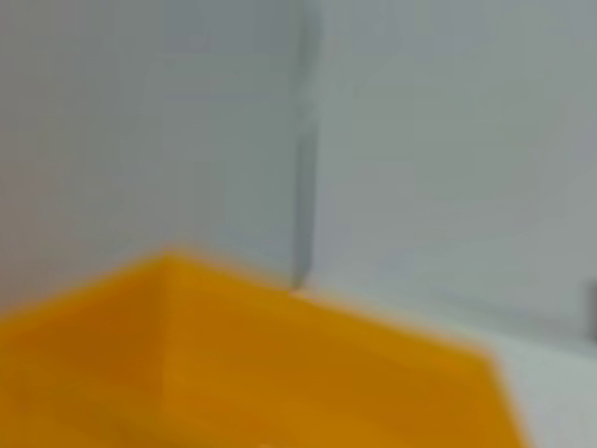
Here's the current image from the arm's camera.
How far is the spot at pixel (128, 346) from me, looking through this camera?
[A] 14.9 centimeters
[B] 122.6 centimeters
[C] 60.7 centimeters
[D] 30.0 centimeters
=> C
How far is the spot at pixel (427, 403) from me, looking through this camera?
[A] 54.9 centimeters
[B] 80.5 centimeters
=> A
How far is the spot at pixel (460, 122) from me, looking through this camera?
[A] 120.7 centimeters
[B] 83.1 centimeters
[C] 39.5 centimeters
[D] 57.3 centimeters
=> B
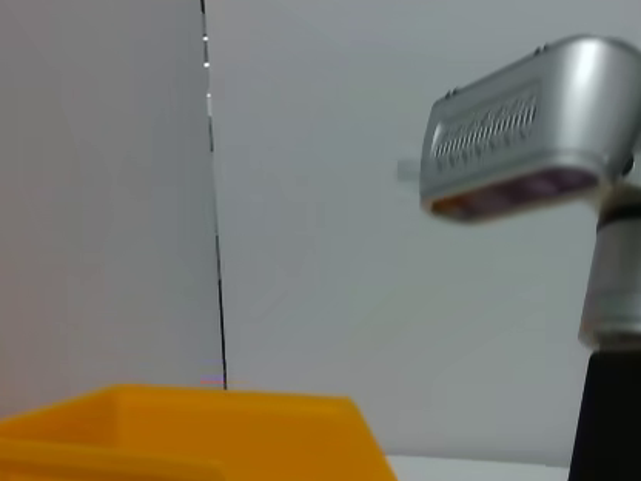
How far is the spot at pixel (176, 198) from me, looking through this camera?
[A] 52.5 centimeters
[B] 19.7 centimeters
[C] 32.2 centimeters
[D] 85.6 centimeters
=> D
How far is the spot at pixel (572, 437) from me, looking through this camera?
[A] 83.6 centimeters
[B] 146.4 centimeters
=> A
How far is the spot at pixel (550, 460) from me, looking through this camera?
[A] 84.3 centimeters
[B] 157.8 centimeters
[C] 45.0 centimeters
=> A
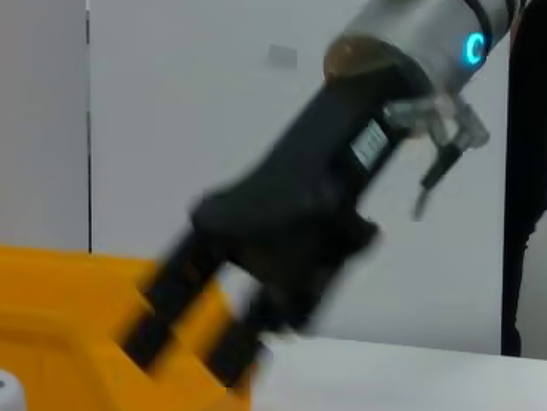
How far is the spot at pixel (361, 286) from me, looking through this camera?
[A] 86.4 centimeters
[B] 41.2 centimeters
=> A
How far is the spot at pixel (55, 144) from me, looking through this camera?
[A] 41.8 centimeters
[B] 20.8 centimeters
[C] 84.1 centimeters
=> C
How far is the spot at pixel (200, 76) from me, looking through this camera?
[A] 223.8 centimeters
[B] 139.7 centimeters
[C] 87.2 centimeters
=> C
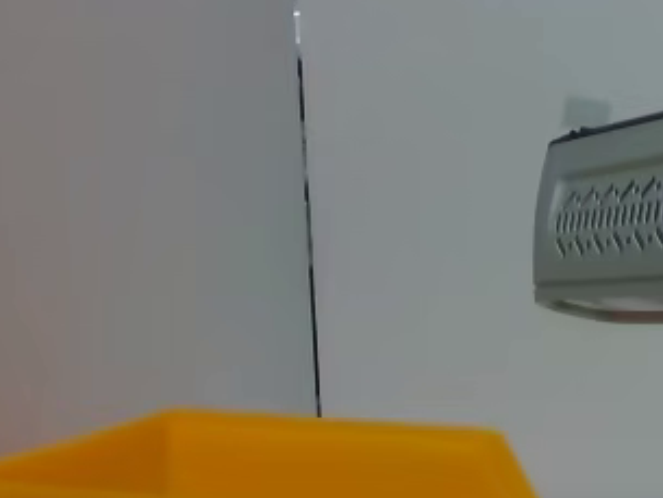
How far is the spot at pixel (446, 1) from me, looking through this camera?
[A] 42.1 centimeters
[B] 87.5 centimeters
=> B
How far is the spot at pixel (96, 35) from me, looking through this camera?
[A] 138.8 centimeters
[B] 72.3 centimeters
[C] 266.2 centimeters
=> B
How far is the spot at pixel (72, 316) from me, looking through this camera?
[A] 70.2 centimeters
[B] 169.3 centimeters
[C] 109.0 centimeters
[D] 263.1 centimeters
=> A
